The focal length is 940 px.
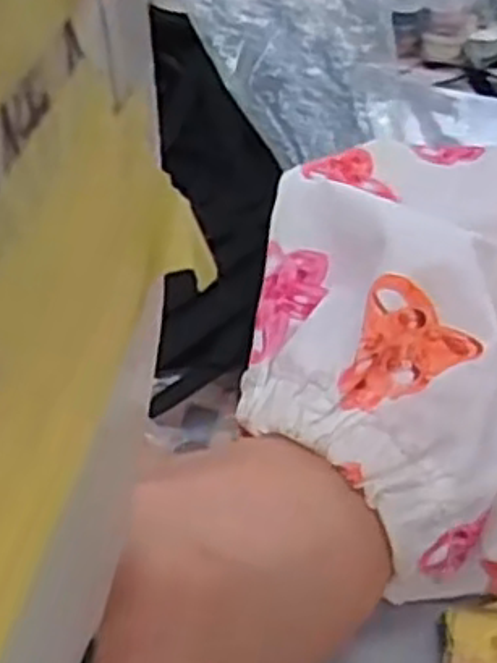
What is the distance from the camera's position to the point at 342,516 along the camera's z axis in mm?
209

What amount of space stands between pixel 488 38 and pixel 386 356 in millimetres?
318

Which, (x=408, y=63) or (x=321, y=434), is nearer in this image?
(x=321, y=434)

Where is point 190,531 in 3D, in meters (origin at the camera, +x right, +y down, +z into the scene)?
(-0.012, 0.040, 0.188)

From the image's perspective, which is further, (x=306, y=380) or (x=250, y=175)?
(x=250, y=175)

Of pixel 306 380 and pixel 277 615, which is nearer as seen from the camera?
pixel 277 615

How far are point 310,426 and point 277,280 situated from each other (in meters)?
0.047

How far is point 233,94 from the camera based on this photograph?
34.5 cm

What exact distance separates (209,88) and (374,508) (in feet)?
0.649

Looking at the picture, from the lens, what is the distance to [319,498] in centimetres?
21.0

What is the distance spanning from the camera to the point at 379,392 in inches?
8.63

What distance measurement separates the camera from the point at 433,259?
0.738ft

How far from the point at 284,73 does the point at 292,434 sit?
6.47 inches

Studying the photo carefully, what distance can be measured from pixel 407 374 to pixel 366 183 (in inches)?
3.88

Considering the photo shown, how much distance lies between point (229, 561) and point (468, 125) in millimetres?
309

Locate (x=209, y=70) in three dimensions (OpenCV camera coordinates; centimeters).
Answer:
(-1.4, -9.7, 35.3)

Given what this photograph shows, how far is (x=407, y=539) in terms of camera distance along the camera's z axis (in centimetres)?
21.2

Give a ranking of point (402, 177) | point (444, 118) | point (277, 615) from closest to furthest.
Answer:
point (277, 615), point (402, 177), point (444, 118)

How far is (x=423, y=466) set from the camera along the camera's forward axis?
0.213 m

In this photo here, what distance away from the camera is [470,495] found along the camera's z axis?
8.38 inches

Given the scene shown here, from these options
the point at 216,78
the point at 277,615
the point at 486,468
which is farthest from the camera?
the point at 216,78

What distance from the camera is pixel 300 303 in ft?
0.810

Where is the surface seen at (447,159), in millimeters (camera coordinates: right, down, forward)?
(70, -61, 327)
